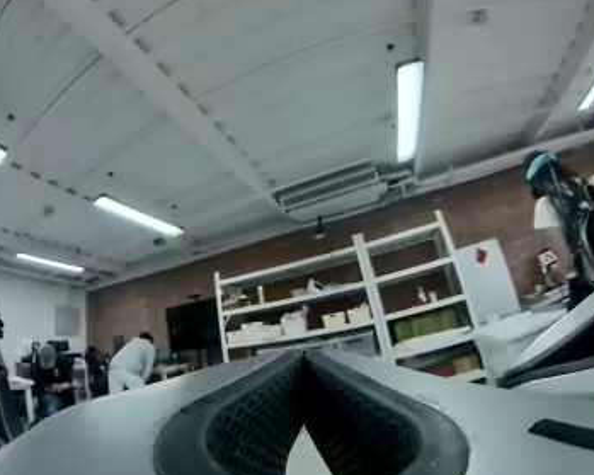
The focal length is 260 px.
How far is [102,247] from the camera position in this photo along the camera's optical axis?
3.95 meters

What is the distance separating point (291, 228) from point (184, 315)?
216.3cm

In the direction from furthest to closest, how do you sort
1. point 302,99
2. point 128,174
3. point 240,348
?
point 240,348 > point 128,174 > point 302,99

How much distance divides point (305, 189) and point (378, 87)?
1.46 meters

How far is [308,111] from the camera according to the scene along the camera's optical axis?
7.121 feet

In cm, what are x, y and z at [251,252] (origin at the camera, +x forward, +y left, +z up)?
(409.3, 73.5, -24.9)

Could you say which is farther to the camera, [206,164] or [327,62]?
[206,164]

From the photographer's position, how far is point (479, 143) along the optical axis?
2.99 m

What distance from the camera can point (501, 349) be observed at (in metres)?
1.17

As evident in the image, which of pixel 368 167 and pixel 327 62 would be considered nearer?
pixel 327 62

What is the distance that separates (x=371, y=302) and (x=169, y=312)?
10.311 feet

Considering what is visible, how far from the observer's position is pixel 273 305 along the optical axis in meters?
3.12

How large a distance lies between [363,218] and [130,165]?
118.99 inches

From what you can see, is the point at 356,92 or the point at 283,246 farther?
the point at 283,246

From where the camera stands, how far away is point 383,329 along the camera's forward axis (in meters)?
2.61

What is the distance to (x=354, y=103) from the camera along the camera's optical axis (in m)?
2.15

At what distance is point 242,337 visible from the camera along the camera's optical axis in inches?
121.62

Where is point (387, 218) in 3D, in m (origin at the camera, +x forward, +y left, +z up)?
(3.535, -1.278, 0.260)

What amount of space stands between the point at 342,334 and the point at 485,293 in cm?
170.0

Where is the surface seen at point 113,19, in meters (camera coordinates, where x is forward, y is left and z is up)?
(1.058, 1.117, 1.305)

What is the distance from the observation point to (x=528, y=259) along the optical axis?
107.56 inches

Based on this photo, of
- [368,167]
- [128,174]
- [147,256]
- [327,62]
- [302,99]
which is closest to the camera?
[327,62]

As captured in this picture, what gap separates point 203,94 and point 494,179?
3.82 metres
